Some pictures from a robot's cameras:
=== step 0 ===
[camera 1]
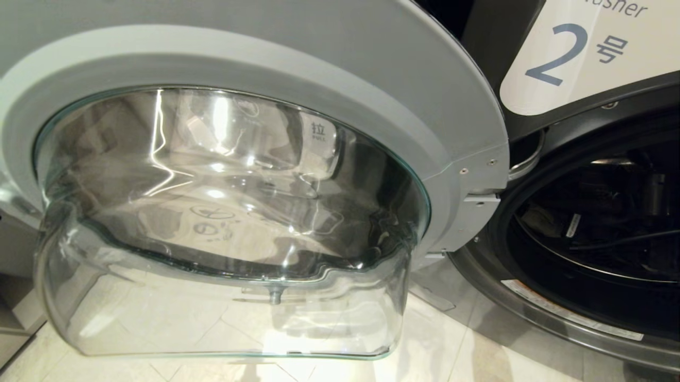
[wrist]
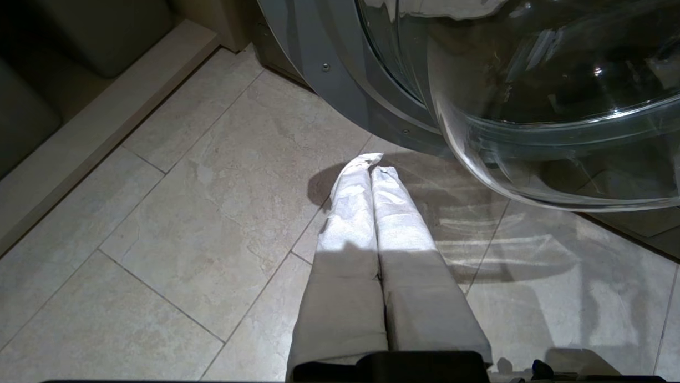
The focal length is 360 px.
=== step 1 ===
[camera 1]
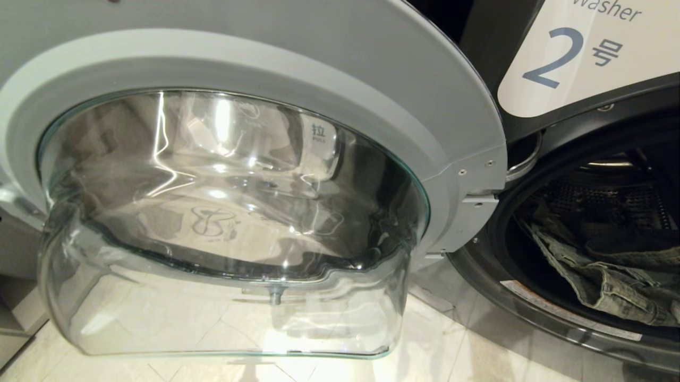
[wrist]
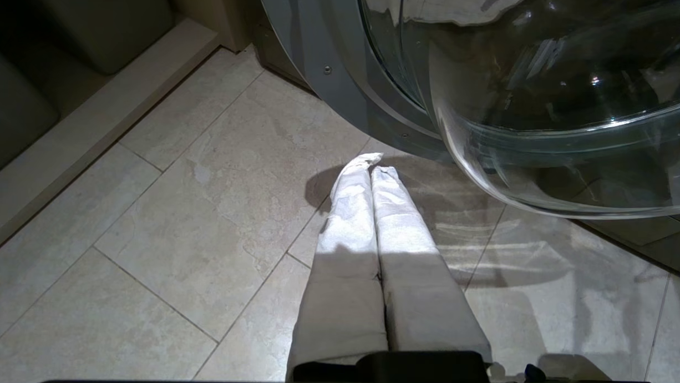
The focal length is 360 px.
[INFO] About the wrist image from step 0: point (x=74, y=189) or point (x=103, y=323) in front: Point (x=103, y=323)
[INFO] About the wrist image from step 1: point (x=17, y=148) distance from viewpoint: 75.8 centimetres
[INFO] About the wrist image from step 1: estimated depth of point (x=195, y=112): 88.6 centimetres
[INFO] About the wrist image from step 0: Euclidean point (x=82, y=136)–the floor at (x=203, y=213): 33.9 centimetres
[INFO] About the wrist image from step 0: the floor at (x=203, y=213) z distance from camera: 77.5 centimetres
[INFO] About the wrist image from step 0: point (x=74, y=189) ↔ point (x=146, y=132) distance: 20.0 centimetres
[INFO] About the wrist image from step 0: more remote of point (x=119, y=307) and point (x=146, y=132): Point (x=146, y=132)
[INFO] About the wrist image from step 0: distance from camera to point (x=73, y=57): 86.6 centimetres
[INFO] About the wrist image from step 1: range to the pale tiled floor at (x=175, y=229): 75.2 centimetres
